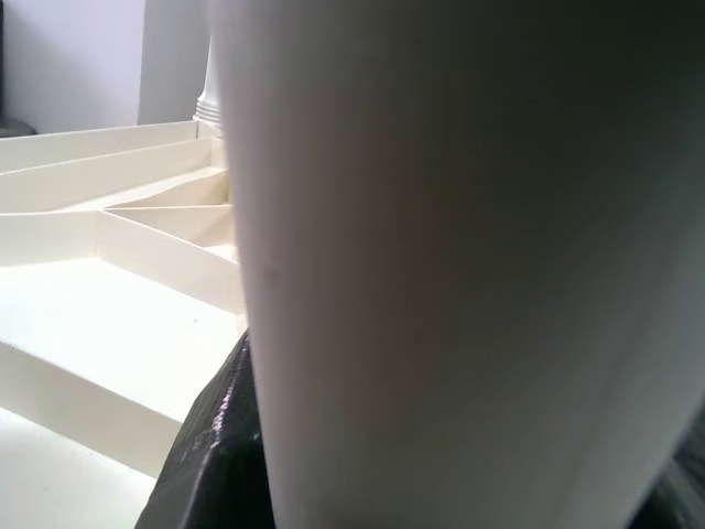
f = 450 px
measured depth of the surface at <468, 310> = 5.3 centimeters.
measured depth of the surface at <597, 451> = 6.5 centimeters.
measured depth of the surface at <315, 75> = 4.8 centimeters.
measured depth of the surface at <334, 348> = 5.8 centimeters.
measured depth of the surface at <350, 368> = 5.8 centimeters.
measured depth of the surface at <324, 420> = 6.1 centimeters.
